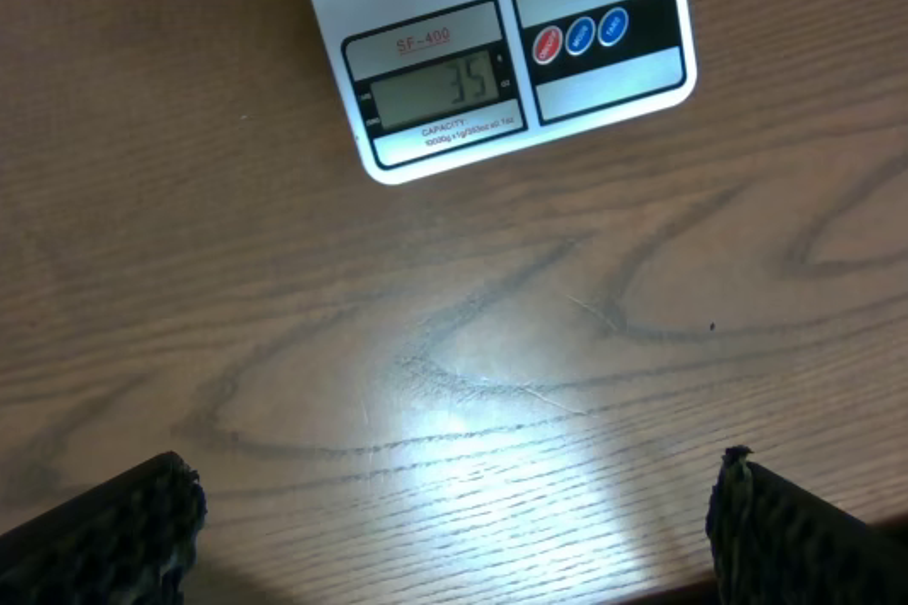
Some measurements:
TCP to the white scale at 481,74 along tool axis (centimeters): 18.1
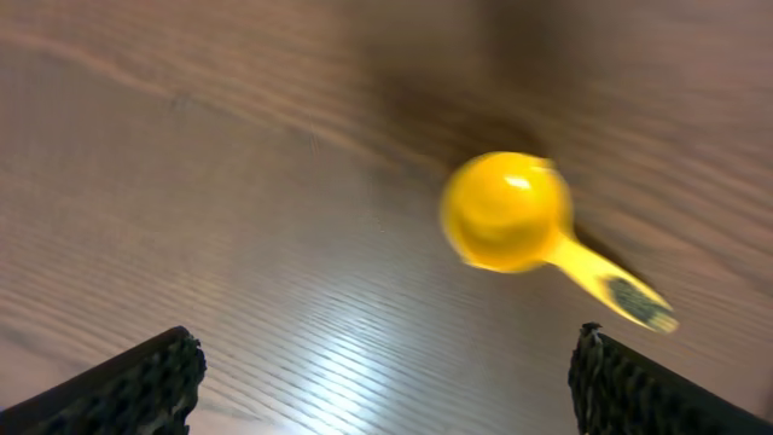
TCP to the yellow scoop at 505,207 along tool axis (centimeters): 12.1
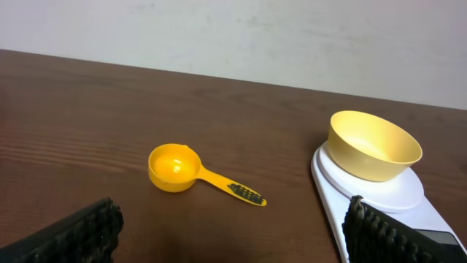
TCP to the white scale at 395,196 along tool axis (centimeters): 15.6
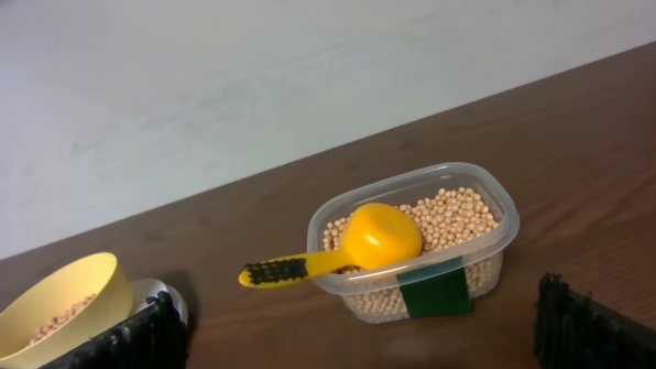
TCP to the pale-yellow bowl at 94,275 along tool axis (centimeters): 22.8
